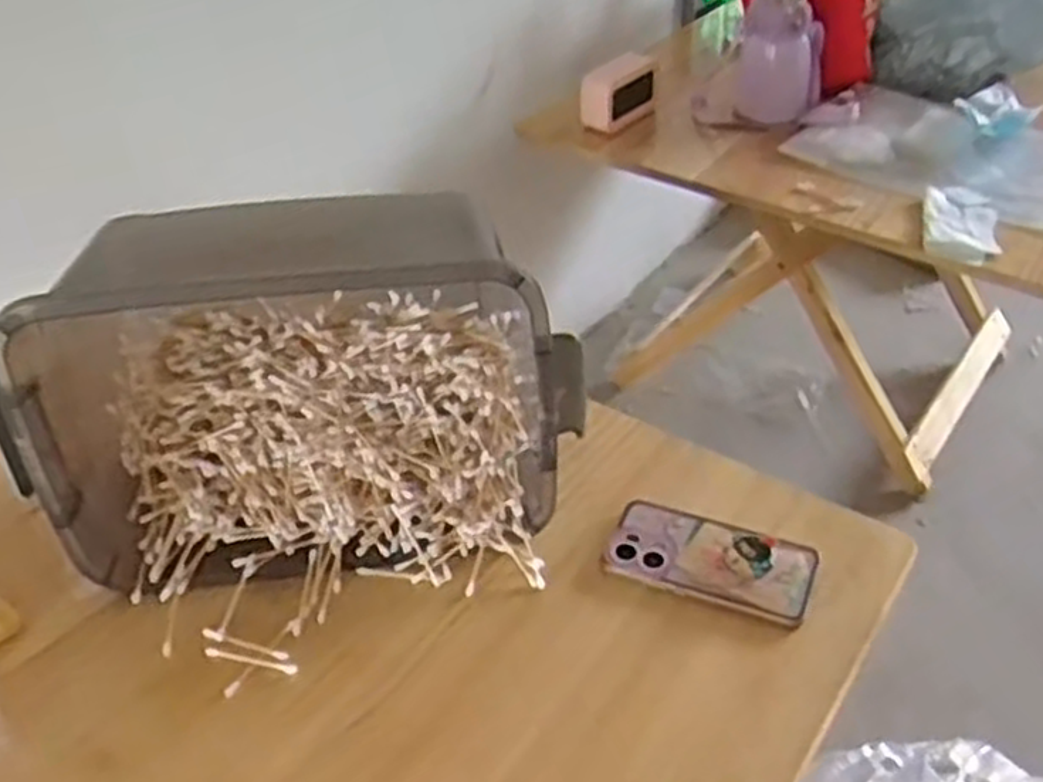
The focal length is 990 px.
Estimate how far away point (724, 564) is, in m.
0.78
